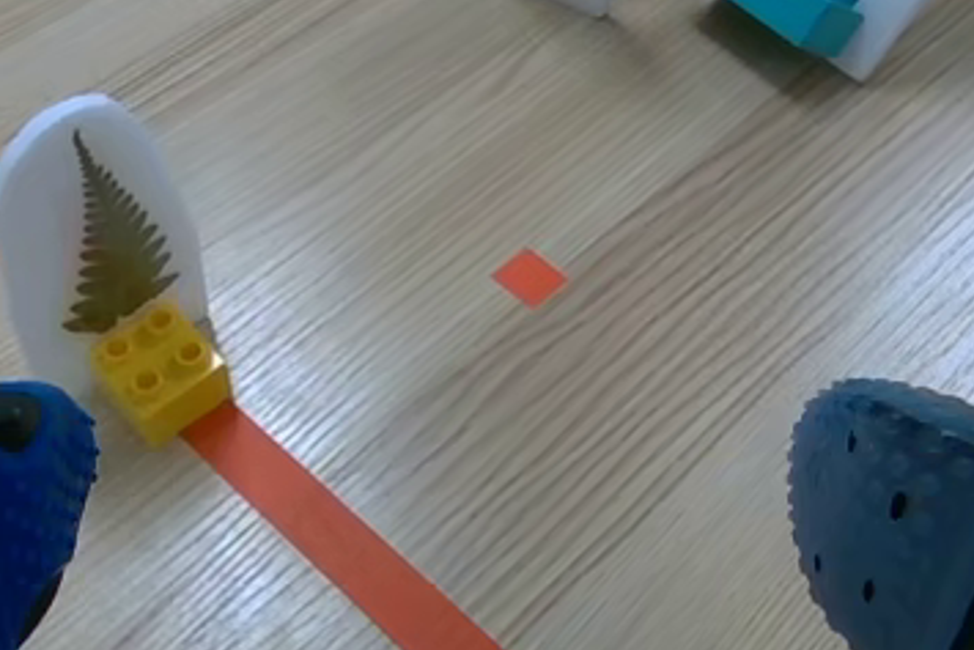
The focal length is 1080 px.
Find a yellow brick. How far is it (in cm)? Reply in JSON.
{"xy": [163, 371], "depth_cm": 33.0}
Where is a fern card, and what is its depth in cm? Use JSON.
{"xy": [89, 220], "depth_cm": 30.4}
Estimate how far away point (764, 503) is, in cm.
32.0
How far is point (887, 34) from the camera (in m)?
0.412
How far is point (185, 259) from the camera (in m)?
0.338
